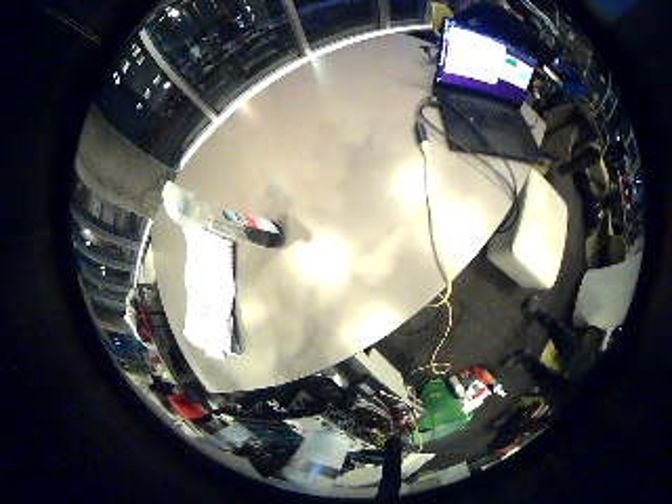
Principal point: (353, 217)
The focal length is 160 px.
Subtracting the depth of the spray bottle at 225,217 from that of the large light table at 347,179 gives 15.6 cm.
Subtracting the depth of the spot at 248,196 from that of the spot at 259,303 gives -8.3 cm.
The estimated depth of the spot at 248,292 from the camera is 30.0 cm.
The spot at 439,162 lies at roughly 33.1 cm from the camera.
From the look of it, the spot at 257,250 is 32.7 cm from the camera.
